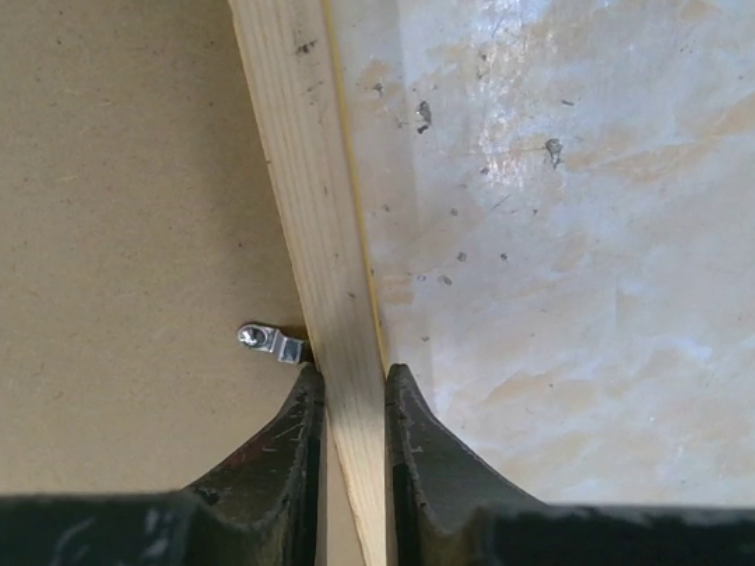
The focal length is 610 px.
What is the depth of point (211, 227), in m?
0.135
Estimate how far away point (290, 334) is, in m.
0.154
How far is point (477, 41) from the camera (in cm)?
11.7
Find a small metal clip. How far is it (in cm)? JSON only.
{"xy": [263, 337], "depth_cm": 15.3}
